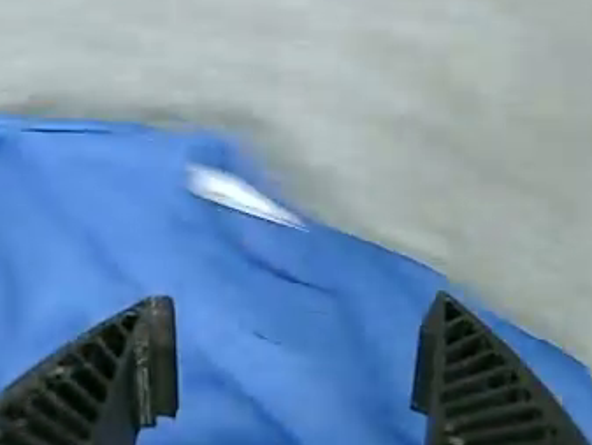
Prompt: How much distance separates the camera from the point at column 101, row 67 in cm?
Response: Approximately 22.6 centimeters.

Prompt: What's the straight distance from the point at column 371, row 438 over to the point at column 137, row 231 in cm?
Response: Approximately 9.5 centimeters.

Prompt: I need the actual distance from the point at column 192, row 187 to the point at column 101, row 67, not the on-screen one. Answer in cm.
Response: Approximately 4.4 centimeters.

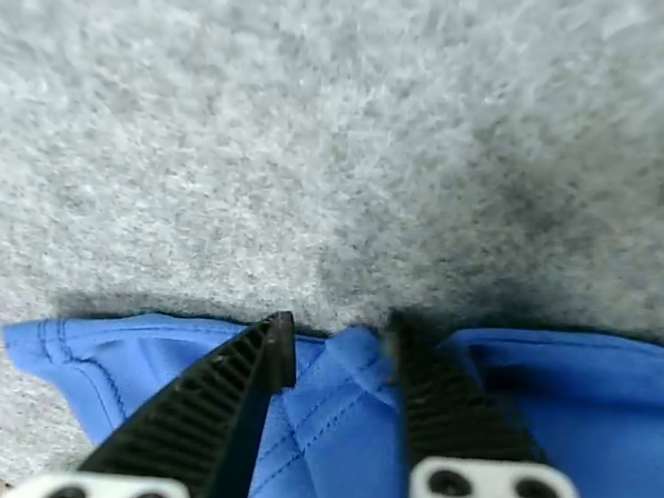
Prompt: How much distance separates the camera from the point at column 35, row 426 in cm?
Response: Approximately 18.8 centimeters.

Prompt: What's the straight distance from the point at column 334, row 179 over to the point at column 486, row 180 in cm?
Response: Approximately 3.1 centimeters.

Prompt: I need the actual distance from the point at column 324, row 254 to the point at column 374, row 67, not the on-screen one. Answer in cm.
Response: Approximately 4.5 centimeters.

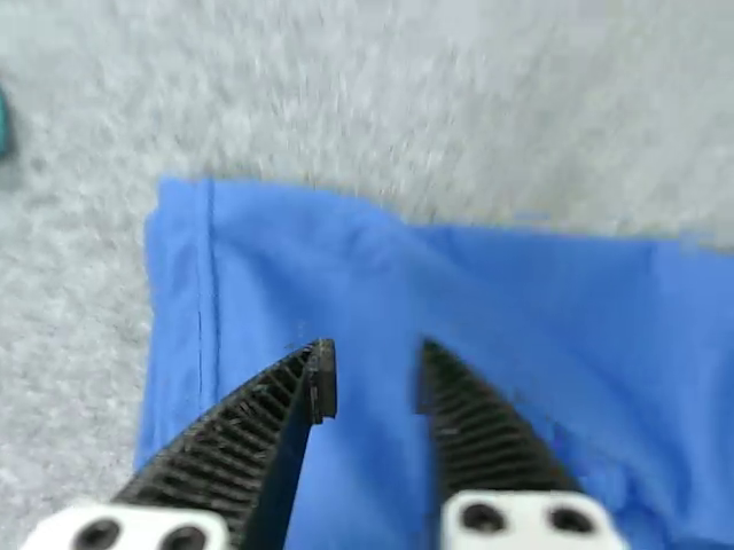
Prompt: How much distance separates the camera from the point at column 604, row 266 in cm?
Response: Approximately 22.1 centimeters.

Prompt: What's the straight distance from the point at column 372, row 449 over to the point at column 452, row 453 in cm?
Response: Approximately 12.3 centimeters.

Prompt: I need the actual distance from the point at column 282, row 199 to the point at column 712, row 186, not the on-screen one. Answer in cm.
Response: Approximately 19.3 centimeters.

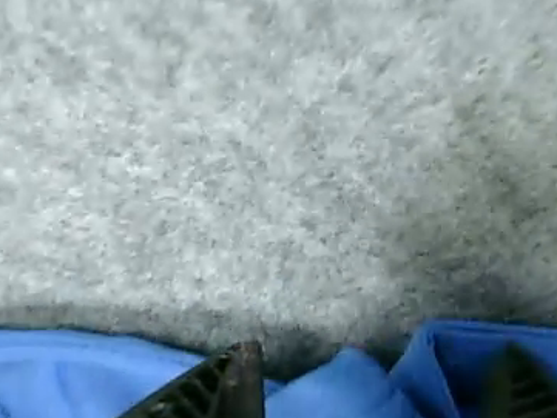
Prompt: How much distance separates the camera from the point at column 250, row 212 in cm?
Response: Approximately 14.0 centimeters.

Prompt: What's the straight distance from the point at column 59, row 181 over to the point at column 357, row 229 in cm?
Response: Approximately 6.0 centimeters.

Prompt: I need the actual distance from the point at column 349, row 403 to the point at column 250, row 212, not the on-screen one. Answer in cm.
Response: Approximately 4.2 centimeters.

